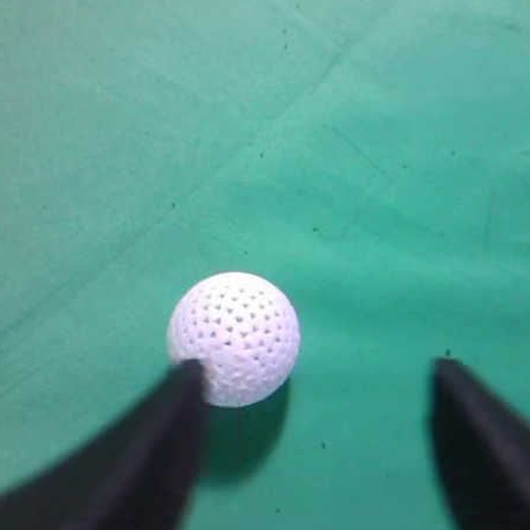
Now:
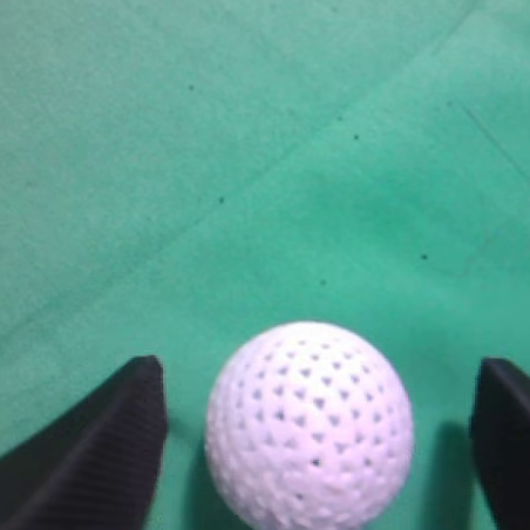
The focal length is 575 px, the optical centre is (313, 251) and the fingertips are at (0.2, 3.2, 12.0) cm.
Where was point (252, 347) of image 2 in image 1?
[193, 289]
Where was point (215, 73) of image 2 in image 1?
[162, 122]
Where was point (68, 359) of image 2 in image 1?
[78, 318]
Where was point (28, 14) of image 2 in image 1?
[37, 98]
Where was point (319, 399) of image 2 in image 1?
[229, 308]
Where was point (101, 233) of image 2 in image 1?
[94, 235]
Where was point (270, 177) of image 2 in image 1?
[204, 187]
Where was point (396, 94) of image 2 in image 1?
[287, 124]
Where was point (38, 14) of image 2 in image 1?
[43, 97]
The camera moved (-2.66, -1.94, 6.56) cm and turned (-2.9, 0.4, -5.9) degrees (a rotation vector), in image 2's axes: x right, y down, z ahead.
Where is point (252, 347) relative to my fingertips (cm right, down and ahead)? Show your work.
Match in image 1: (193, 289)
Lens distortion: small
With the camera's turn undone = (193, 289) rotated by (2.9, -0.4, 5.9) degrees = (187, 247)
Parallax in y = 247 - 347 = -100 px
Pixels from centre = 247 - 251 = -4 px
Depth = (focal length · move down - pixels from centre · move ahead) / parallax = (575 · (-1.94) - (-4) · 6.56) / (-100) = (-1115.5 - (-26.24)) / (-100) = -1089.26 / (-100) = 10.9 cm
Right of the camera = (x - centre x) · depth / focal length = (252 - 313) · 10.9 / 575 = -1.2 cm
Down from the camera = (y - centre y) · depth / focal length = (347 - 251) · 10.9 / 575 = 1.8 cm
From the fingertips = (right, down, depth) - fingertips = (-1.2, 1.8, 10.9) - (0.2, 3.2, 12.0) = (-1.4, -1.4, -1.1) cm
Would the fingertips close on that exact spot? maybe
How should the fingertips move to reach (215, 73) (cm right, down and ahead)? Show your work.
Match in image 1: (162, 122)
Lens distortion: small
With the camera's turn undone = (162, 122) rotated by (2.9, -0.4, 5.9) degrees = (171, 75)
Parallax in x = 171 - 215 = -44 px
Pixels from centre = 171 - 313 = -142 px
Depth = (focal length · move right - pixels from centre · move ahead) / parallax = (575 · (-2.66) - (-142) · 6.56) / (-44) = (-1529.5 - (-931.52)) / (-44) = -597.98 / (-44) = 13.6 cm
Right of the camera = (x - centre x) · depth / focal length = (215 - 313) · 13.6 / 575 = -2.3 cm
Down from the camera = (y - centre y) · depth / focal length = (73 - 251) · 13.6 / 575 = -4.2 cm
From the fingertips = (right, down, depth) - fingertips = (-2.3, -4.2, 13.6) - (0.2, 3.2, 12.0) = (-2.5, -7.4, 1.6) cm
Would the fingertips close on that exact spot? no
